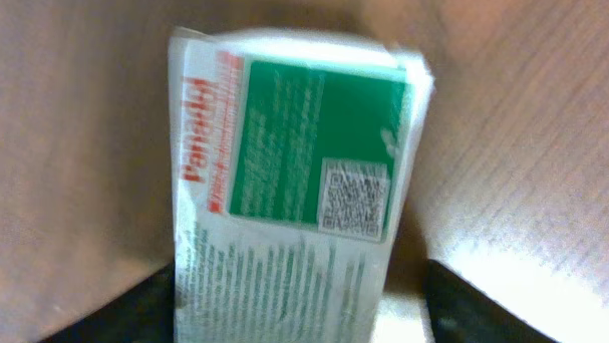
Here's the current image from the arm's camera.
How far away does the surface at (544, 79) sit from the point where this was shot, in inches? around 3.2 inches
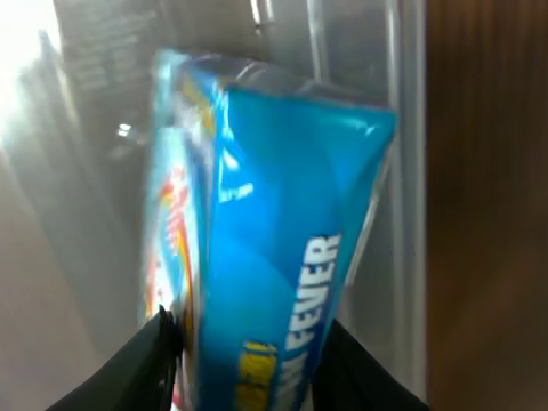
How far away does the surface at (475, 147) sit from the point where this was shot, in inches? around 6.7 inches
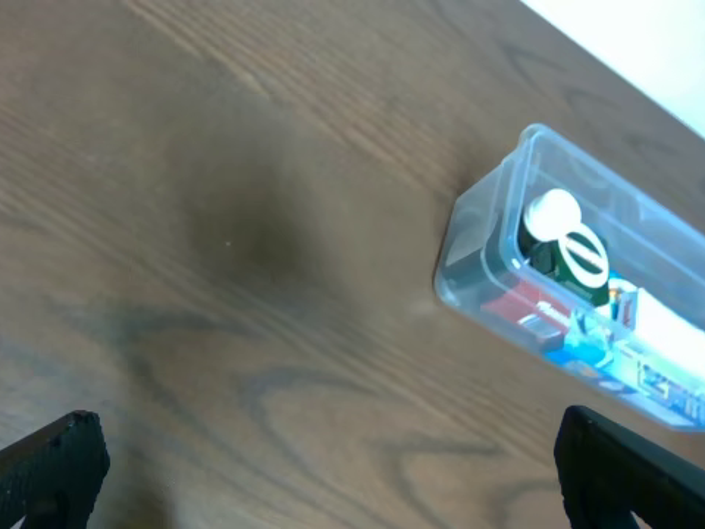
How far away does the surface at (654, 331) sit from the point where this was shot, in inches? around 16.4 inches
